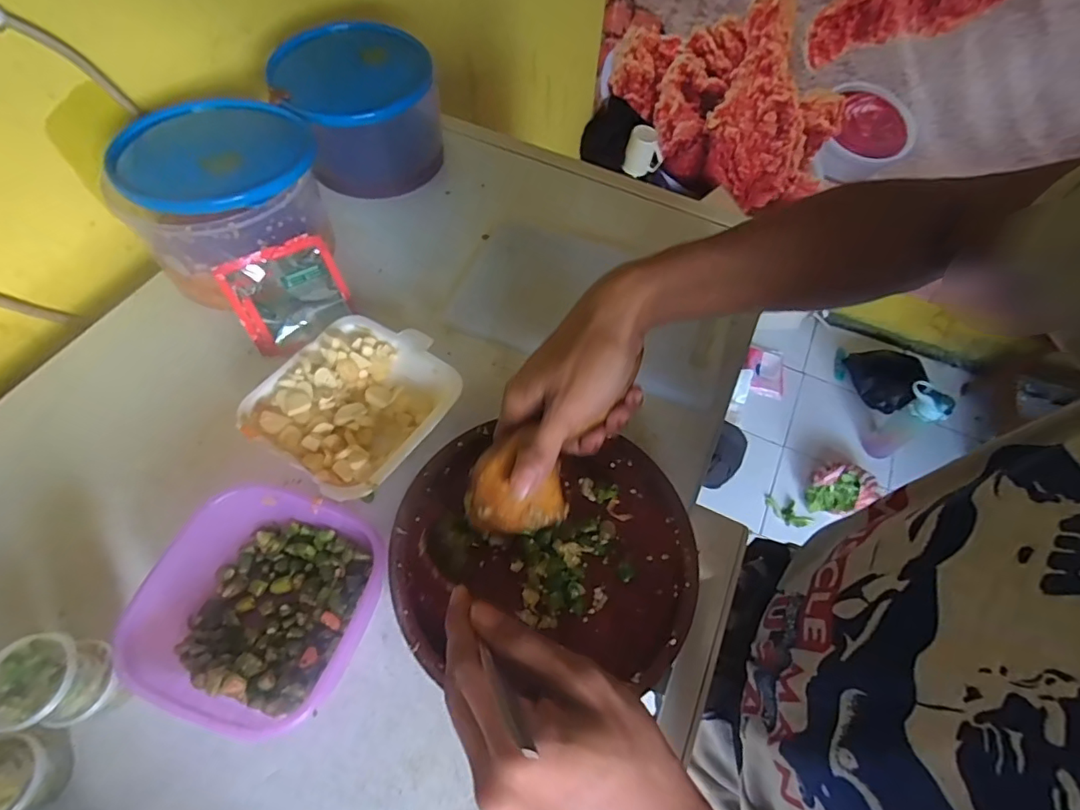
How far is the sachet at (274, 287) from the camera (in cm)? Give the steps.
Edge pixels: (238, 318), (338, 268)
Real span ≈ 9.2 cm
Span in pixels = sqrt((338 - 238)^2 + (318 - 268)^2) = 112 px
Focal length ≈ 520 px
Distance from the camera = focal length * real span / span in pixels = 520 * 9.2 / 112 = 42.7 cm
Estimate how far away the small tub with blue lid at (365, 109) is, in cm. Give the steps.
Edge pixels: (270, 95), (438, 96)
Real span ≈ 16.7 cm
Span in pixels = sqrt((438 - 270)^2 + (96 - 95)^2) = 168 px
Distance from the camera = focal length * real span / span in pixels = 520 * 16.7 / 168 = 51.7 cm
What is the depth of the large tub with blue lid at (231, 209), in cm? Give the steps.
Edge pixels: (105, 203), (322, 203)
Real span ≈ 18.5 cm
Span in pixels = 322 - 105 = 217 px
Distance from the camera = focal length * real span / span in pixels = 520 * 18.5 / 217 = 44.3 cm
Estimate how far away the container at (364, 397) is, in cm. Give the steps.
Edge pixels: (292, 464), (424, 333)
Real span ≈ 14.0 cm
Span in pixels = sqrt((424 - 292)^2 + (464 - 333)^2) = 186 px
Distance from the camera = focal length * real span / span in pixels = 520 * 14.0 / 186 = 39.1 cm
